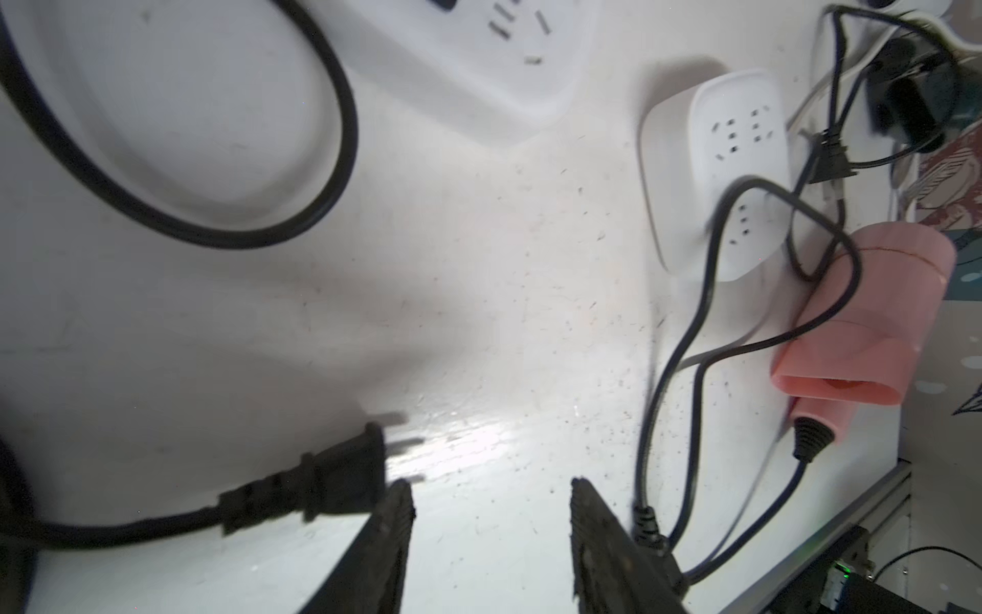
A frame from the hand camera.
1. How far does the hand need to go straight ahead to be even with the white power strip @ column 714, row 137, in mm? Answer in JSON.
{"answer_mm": 120}
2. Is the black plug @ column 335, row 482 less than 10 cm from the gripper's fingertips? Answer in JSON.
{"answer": true}
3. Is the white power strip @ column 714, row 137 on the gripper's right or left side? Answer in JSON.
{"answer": "right"}
